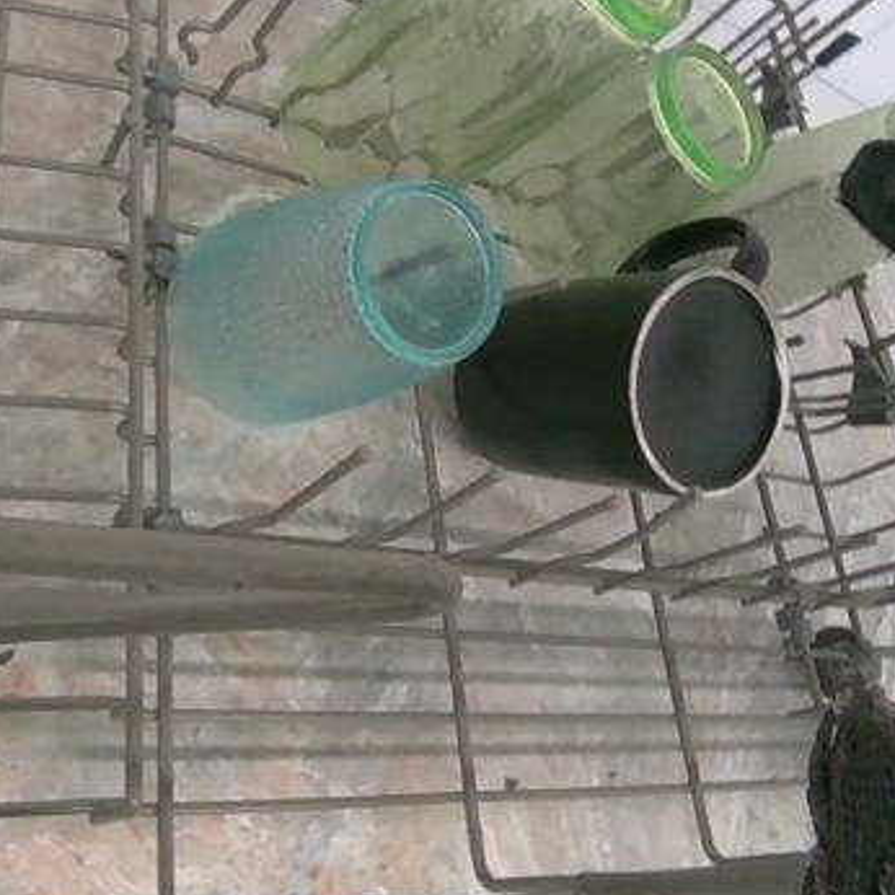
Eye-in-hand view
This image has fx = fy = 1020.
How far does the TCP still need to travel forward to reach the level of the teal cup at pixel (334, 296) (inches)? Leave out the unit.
7.5

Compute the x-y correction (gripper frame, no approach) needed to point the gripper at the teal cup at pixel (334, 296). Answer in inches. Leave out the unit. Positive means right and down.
[+0.1, +1.0]

